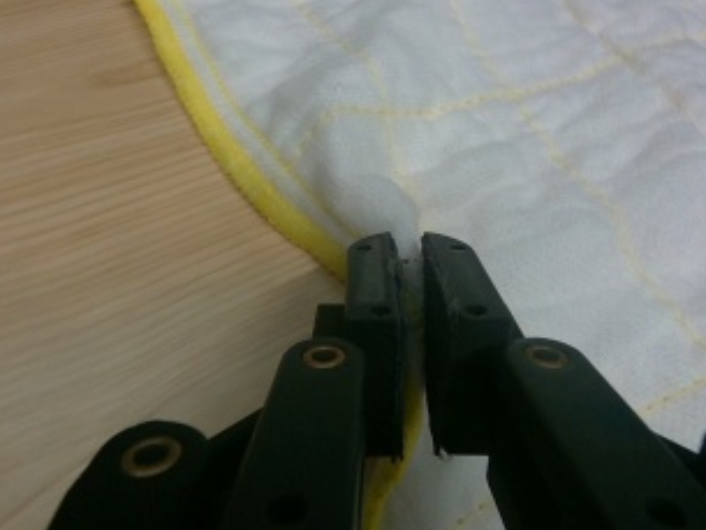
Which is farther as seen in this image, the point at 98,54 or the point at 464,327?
the point at 98,54

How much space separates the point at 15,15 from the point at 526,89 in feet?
0.507

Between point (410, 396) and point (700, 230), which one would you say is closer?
point (410, 396)

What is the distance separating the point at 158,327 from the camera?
0.106 metres

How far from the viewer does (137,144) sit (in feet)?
0.423

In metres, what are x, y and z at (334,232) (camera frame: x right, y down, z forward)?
(-0.004, -0.007, 0.103)

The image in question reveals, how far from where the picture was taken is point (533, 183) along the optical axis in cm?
13.5

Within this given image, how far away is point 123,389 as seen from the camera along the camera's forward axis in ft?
0.327

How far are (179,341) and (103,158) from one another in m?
0.054

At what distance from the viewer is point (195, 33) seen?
14.7 cm

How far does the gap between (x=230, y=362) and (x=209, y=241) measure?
1.17 inches

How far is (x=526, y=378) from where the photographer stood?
0.066 metres

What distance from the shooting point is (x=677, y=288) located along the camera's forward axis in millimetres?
123

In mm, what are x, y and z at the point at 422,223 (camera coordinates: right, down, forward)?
(15, -9, 109)

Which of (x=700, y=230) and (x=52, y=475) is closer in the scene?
(x=52, y=475)

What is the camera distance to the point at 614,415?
0.194 ft

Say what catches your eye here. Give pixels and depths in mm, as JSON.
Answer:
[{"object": "yellow hem", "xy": [216, 133], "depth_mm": 125}, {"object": "cloth", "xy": [385, 202], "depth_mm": 106}]

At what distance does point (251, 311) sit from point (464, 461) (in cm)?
5.3
